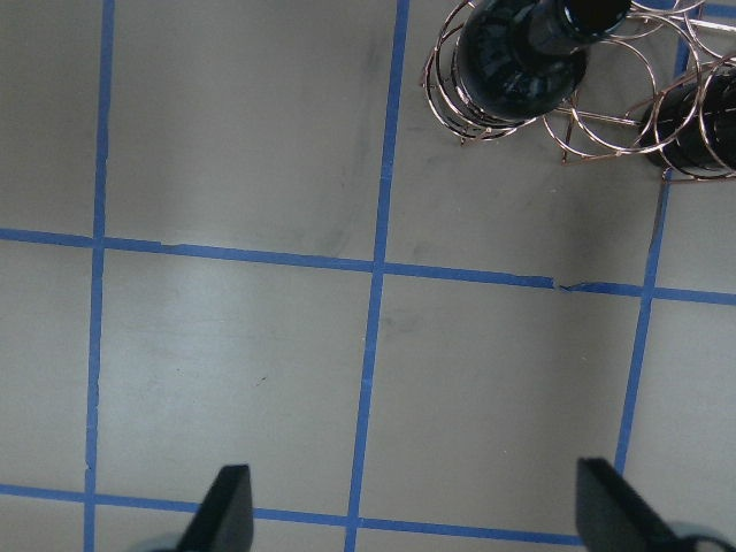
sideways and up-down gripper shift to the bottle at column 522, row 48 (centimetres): 6.3 right, then 16.1 up
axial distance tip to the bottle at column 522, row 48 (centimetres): 11.7
